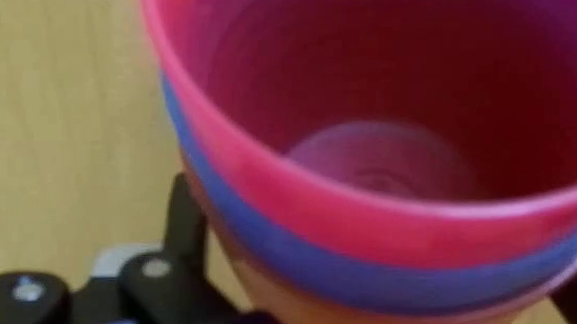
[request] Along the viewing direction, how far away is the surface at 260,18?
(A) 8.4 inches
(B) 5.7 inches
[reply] (B)
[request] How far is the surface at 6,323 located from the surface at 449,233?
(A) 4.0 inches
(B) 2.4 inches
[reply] (B)
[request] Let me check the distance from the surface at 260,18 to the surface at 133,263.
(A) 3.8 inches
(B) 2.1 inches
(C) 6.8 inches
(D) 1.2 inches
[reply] (B)
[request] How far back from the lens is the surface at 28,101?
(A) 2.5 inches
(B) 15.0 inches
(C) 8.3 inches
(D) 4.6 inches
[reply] (C)
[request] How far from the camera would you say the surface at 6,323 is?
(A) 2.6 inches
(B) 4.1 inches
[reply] (B)
